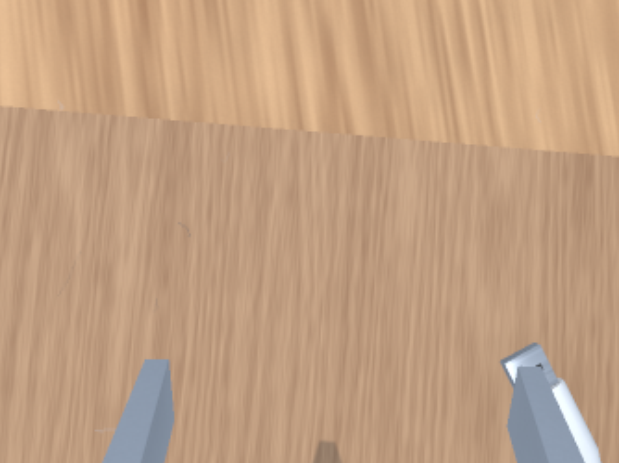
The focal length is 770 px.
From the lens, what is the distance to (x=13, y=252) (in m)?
0.22

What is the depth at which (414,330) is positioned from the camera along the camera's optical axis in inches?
8.87

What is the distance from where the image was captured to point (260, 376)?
8.77 inches

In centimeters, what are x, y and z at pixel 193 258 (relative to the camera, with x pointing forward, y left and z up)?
(22.1, 3.3, -0.7)

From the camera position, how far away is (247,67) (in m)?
0.22

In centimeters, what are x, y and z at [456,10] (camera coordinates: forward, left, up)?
(22.6, -4.5, 6.7)

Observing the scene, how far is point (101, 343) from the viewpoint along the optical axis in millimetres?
220

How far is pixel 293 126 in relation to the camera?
0.733 ft

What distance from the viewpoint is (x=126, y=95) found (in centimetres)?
22.0

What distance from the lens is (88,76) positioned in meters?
0.22

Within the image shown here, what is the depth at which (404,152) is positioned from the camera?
224mm

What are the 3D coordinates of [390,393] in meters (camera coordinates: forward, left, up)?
(0.225, -0.023, -0.046)
